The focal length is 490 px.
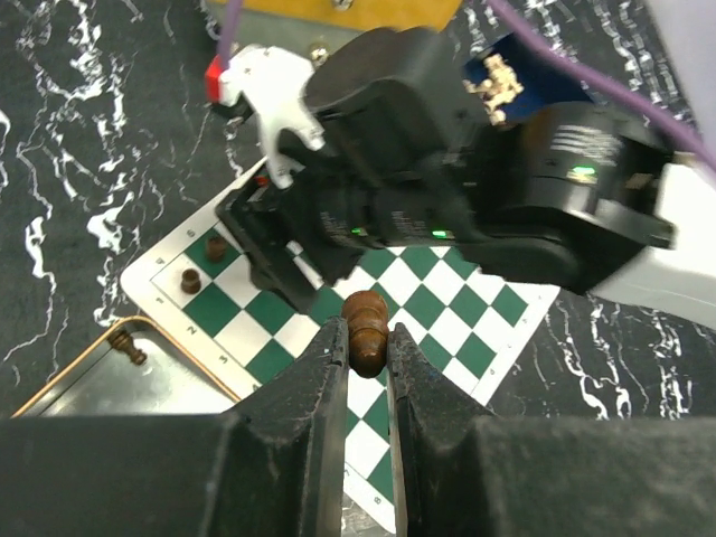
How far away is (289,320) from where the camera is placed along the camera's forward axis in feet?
1.473

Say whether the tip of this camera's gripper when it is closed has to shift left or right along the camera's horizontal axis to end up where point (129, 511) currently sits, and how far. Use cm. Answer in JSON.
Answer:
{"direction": "left", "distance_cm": 1.7}

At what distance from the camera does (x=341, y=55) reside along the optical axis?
0.747ft

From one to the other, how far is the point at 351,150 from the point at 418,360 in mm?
142

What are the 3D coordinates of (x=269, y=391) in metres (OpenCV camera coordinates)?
(-0.016, 0.023, 0.090)

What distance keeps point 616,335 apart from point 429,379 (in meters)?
0.561

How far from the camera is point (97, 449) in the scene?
33mm

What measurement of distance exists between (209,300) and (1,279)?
159 millimetres

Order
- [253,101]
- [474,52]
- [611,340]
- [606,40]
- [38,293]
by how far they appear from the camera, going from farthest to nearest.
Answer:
[606,40], [474,52], [611,340], [38,293], [253,101]

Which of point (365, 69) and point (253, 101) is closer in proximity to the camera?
point (365, 69)

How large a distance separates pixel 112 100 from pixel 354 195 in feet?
1.031

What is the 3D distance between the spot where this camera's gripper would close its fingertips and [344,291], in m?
0.325

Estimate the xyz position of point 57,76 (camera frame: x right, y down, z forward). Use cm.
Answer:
(-27.6, -17.7, 45.3)

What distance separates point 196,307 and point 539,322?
36.4 cm

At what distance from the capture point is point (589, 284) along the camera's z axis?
0.228 meters

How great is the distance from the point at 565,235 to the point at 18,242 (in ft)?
1.366

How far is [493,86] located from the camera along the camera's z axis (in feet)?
1.984

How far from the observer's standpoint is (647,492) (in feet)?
0.097

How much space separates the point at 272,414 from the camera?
0.077 meters

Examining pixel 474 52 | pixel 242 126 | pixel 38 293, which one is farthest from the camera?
pixel 474 52

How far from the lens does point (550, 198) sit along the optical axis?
198 mm

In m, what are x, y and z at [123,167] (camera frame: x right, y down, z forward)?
(-0.213, -0.092, 0.447)

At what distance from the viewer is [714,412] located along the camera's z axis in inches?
22.81

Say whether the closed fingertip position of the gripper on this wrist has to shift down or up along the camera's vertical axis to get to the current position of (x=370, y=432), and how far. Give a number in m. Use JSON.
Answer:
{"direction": "down", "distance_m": 0.131}

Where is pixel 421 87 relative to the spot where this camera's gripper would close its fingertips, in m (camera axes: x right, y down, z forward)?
(0.023, -0.093, 0.047)

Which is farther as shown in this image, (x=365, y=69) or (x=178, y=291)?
(x=178, y=291)

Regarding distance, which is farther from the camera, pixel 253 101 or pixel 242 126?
pixel 242 126
